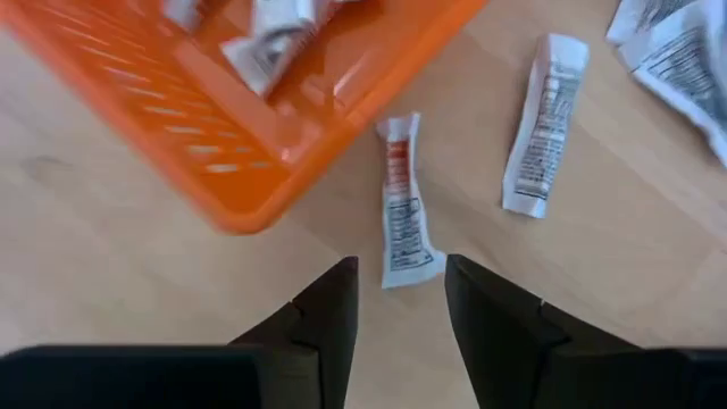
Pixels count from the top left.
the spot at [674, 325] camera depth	13.6 cm
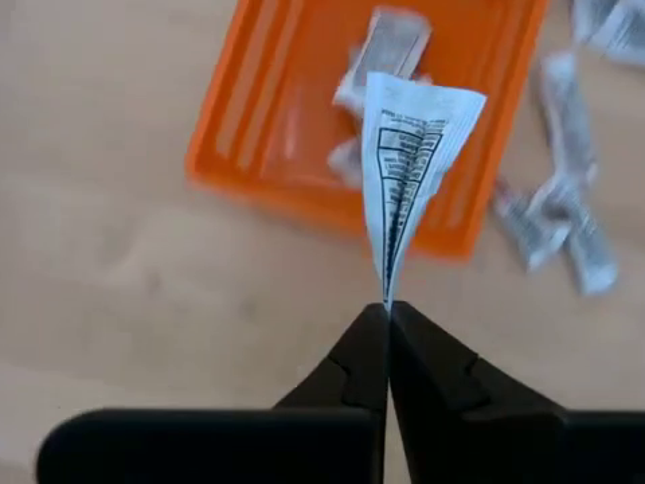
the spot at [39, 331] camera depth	22.1 cm
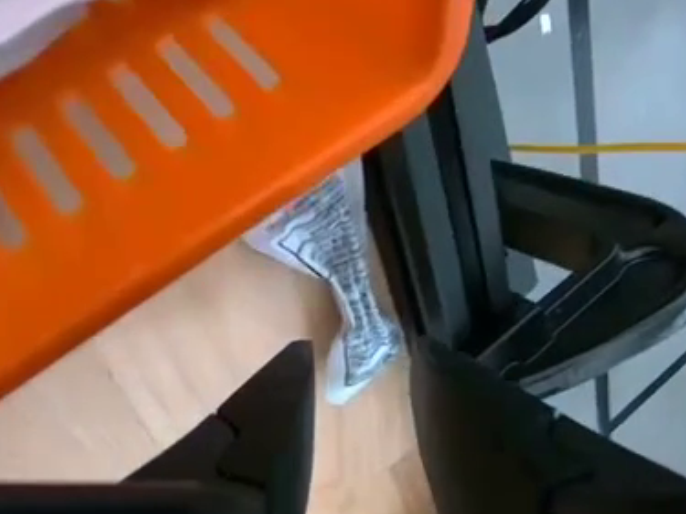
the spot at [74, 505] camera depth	3.4 cm
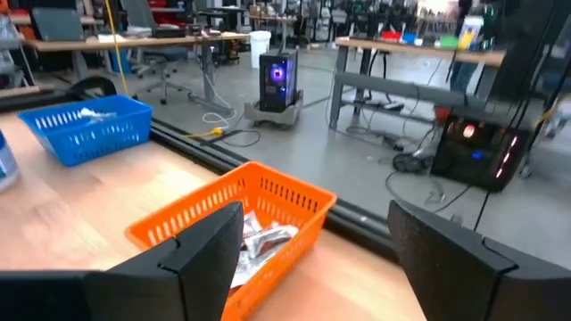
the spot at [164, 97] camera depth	355.4 cm
